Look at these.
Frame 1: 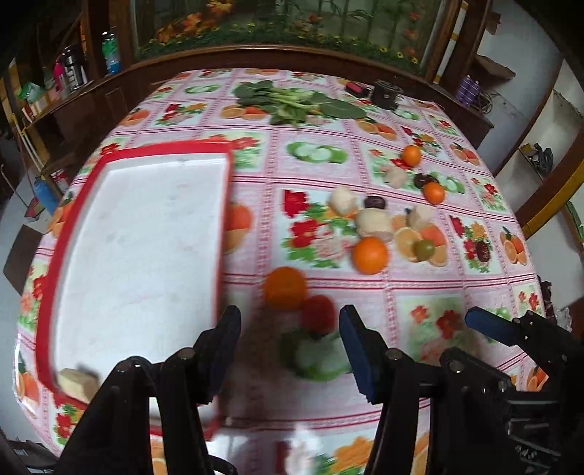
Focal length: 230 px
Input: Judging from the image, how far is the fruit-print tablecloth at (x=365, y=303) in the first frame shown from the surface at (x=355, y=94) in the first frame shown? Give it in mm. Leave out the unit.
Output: 488
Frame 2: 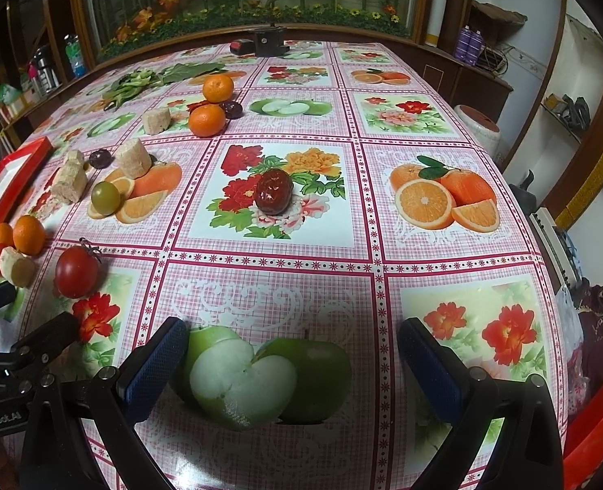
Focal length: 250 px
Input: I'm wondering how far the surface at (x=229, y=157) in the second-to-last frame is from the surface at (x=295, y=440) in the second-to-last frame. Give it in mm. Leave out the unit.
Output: 277
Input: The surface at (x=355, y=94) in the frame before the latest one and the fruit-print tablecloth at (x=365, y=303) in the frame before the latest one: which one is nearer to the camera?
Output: fruit-print tablecloth at (x=365, y=303) in the frame before the latest one
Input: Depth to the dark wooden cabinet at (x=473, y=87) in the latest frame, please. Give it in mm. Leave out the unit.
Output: 866
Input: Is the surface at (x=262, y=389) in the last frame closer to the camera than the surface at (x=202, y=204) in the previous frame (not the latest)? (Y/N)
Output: Y
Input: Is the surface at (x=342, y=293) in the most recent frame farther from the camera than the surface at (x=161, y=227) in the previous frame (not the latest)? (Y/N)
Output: N
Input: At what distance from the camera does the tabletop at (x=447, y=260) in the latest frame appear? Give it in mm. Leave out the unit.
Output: 129
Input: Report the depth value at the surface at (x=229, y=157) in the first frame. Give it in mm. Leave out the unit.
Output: 225
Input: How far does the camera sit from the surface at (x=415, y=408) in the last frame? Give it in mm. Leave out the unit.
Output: 87
